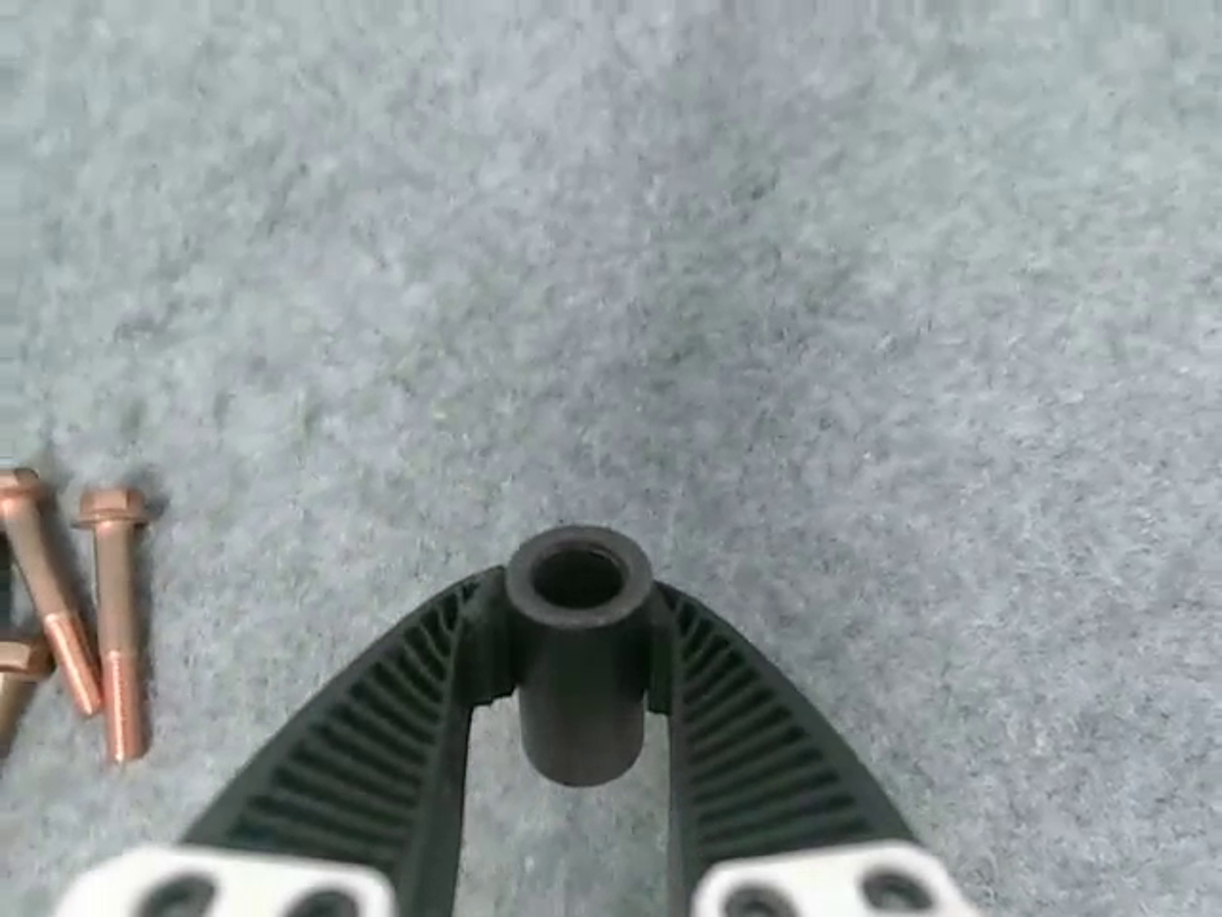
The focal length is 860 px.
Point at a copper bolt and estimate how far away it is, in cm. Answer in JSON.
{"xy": [111, 511], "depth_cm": 24.1}
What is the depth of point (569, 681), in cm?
12.1
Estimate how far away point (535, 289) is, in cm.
25.9
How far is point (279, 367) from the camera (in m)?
0.262
